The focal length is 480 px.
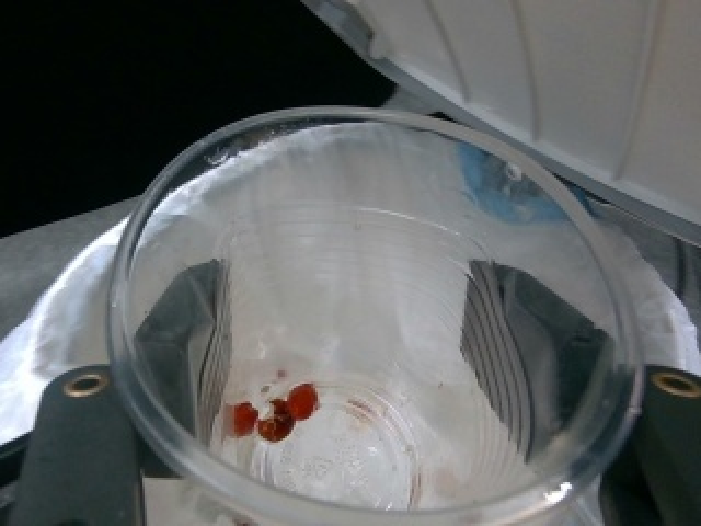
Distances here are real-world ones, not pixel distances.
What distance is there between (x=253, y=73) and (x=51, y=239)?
2.471ft

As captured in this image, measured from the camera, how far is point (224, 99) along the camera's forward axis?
1.087 meters

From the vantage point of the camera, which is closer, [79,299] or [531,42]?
[531,42]

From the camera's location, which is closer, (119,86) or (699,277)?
(119,86)

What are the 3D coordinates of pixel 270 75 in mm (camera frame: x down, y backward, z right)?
(-435, -1089, -187)

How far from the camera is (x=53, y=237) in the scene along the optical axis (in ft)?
4.190

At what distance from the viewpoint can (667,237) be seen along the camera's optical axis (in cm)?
146.4

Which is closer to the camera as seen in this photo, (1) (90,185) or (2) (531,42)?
(2) (531,42)

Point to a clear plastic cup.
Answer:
(358,286)

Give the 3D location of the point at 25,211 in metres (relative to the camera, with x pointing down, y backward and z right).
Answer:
(-0.126, -1.086, -0.793)

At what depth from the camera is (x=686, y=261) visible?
1411 millimetres

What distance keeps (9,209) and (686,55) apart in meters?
1.303

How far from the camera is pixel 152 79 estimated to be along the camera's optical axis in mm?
978

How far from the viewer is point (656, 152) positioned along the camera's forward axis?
0.479 ft

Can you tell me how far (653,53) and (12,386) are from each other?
194 millimetres

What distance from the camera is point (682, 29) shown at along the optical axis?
10.5 centimetres

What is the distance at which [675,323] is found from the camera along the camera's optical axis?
16.8 centimetres

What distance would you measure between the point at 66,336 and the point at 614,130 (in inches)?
7.34
